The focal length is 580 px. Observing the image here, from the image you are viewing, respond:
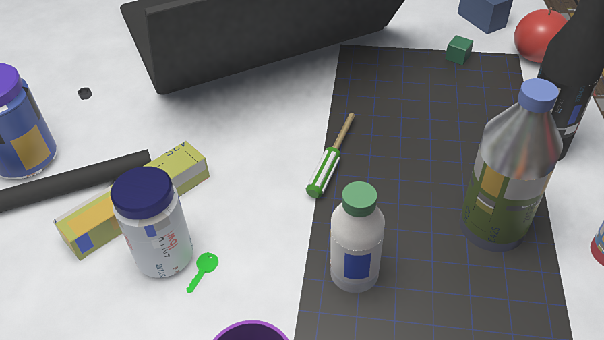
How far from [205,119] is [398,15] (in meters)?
0.365

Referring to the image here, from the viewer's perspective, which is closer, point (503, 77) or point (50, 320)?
point (50, 320)

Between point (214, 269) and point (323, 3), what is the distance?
0.349 meters

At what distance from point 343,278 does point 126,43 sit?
1.755ft

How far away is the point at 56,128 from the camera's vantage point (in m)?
0.752

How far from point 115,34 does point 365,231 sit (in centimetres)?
58.4

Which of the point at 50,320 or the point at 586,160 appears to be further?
the point at 586,160

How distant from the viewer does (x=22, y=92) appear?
0.637 m

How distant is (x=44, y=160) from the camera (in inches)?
27.17

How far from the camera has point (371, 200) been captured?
0.493 metres

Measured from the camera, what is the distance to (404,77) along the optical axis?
800mm

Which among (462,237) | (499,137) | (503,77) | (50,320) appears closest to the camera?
(499,137)

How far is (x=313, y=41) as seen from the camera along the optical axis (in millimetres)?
821

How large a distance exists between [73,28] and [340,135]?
0.493 meters

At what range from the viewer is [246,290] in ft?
1.901

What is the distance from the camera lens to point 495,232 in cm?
57.7

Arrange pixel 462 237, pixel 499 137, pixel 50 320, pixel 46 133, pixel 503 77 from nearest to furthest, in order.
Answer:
pixel 499 137 → pixel 50 320 → pixel 462 237 → pixel 46 133 → pixel 503 77

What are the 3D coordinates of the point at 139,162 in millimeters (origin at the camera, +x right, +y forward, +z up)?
(-191, 676, 8)

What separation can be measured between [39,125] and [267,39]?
0.976ft

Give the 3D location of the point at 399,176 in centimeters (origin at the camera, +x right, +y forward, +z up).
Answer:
(11.4, 67.5, -0.8)

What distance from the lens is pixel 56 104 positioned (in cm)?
78.5

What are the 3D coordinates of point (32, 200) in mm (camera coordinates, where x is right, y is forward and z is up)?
(-306, 653, -35)
